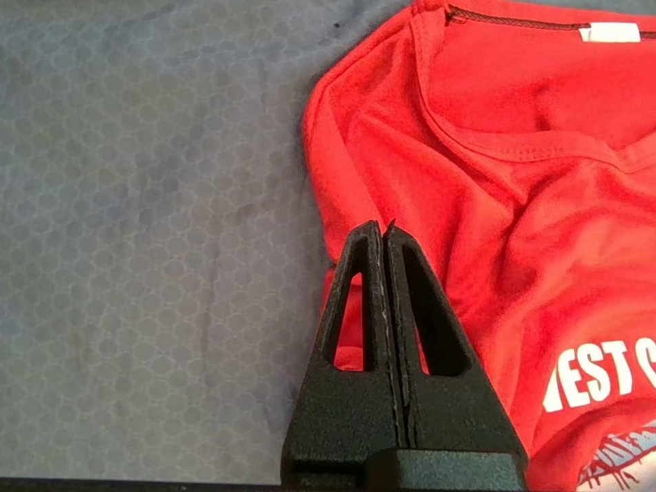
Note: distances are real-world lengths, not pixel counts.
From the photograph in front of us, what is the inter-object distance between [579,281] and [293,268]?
0.133 meters

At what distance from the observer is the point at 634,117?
0.695 feet

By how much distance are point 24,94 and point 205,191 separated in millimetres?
77

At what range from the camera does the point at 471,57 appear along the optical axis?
0.187m

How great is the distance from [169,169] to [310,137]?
5.6 cm

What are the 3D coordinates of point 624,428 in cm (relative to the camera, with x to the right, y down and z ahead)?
(13.5, 8.3, 19.3)

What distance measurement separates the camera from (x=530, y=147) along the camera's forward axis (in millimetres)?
190

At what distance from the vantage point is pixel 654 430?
7.94 inches

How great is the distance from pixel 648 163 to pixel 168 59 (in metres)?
0.226

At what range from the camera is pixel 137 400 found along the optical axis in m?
0.167

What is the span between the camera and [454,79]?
185 millimetres

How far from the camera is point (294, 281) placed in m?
0.178

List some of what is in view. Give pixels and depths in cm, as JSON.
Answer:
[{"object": "red cloth", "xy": [587, 240], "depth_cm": 20.0}]

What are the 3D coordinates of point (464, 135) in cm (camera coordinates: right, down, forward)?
(5.8, -4.7, 18.8)

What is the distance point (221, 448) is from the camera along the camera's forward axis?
171mm
